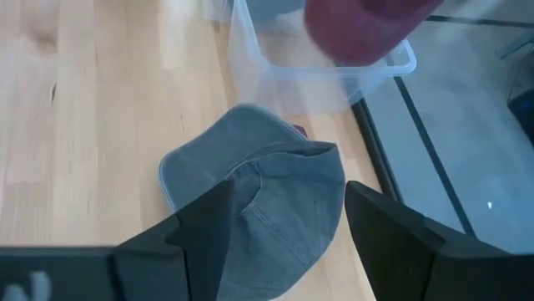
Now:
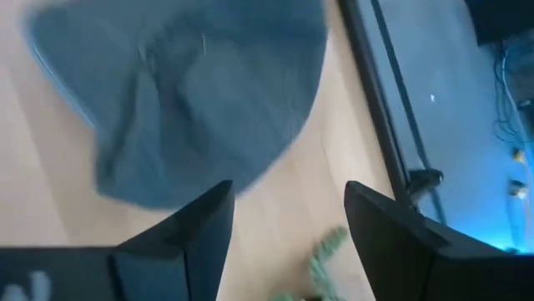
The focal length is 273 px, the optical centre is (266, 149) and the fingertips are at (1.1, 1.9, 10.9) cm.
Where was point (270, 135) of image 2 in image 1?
[304, 251]
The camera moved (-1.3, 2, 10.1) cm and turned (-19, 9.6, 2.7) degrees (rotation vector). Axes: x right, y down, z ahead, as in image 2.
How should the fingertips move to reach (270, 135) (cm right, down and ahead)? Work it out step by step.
In image 1: (304, 251)
Lens distortion: small
Without the rotation = (304, 251) rotated by (19, -9.6, -2.7) degrees = (259, 155)
Parallax in y = 155 - 135 = 20 px
Pixels from centre = 155 - 149 = 6 px
Depth = (focal length · move down - pixels from centre · move ahead) / parallax = (273 · 2 - 6 · 10.1) / 20 = (546 - 60.6) / 20 = 485.4 / 20 = 24.3 cm
Right of the camera = (x - centre x) · depth / focal length = (270 - 266) · 24.3 / 273 = 0.4 cm
Down from the camera = (y - centre y) · depth / focal length = (135 - 149) · 24.3 / 273 = -1.2 cm
Offset = (right, down, depth) - fingertips = (0.4, -1.2, 24.3) - (1.1, 1.9, 10.9) = (-0.7, -3.1, 13.4) cm
Would closing now pinch that exact spot? no
